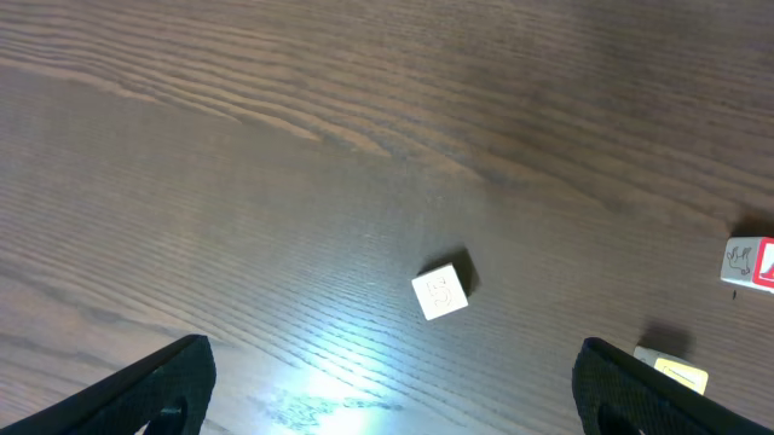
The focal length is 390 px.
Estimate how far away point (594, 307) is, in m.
0.280
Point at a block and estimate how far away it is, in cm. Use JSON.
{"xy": [439, 290], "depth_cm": 27.1}
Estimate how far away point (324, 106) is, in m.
0.328
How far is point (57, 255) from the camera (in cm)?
36.0
